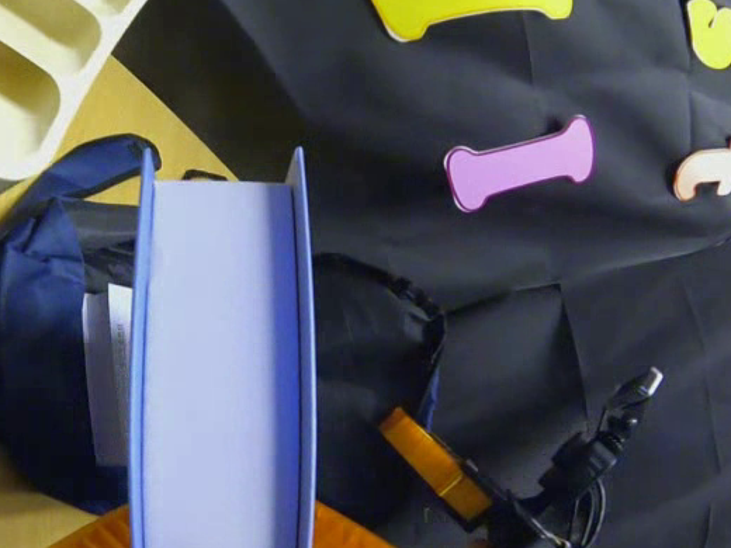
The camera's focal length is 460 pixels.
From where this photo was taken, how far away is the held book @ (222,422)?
0.087 m.
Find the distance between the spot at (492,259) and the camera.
0.960 m.
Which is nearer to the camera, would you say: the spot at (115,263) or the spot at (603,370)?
The spot at (115,263).
